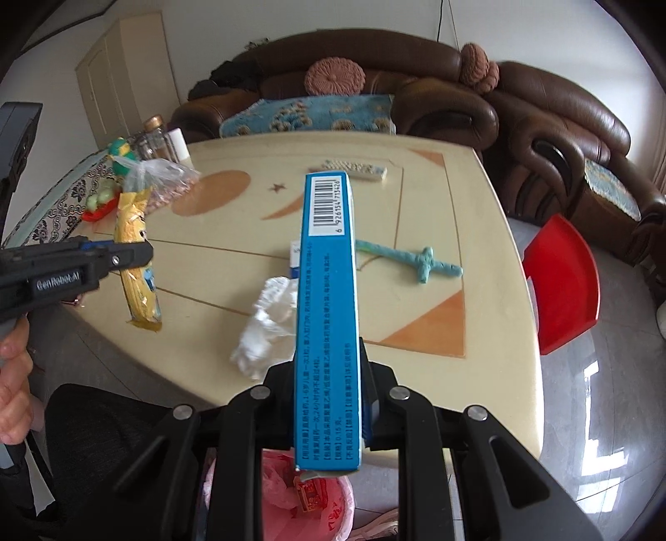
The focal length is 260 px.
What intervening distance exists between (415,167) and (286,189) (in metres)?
0.30

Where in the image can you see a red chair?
(562, 283)

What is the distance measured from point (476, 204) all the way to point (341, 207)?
452 millimetres

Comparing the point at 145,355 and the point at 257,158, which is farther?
the point at 257,158

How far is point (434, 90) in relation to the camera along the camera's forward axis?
2.596 feet

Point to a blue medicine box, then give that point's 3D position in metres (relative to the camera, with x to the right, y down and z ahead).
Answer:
(327,300), at (-0.001, 0.006, 0.077)

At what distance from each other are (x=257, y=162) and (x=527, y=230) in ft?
4.37

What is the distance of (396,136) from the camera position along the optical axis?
0.67 meters

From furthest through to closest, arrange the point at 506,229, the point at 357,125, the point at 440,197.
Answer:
the point at 357,125 → the point at 440,197 → the point at 506,229

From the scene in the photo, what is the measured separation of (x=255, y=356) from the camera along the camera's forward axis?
0.766 feet

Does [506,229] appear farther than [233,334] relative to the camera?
Yes

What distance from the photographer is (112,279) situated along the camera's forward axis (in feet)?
1.22

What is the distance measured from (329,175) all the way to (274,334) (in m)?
0.17

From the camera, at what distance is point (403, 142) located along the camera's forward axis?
628mm

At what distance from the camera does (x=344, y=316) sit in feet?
0.24

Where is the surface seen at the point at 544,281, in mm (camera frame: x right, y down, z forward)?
(463, 0, 408)

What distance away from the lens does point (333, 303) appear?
7.6cm

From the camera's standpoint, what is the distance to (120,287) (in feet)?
1.17

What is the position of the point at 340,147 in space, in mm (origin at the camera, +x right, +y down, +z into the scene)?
(29, -356, 616)
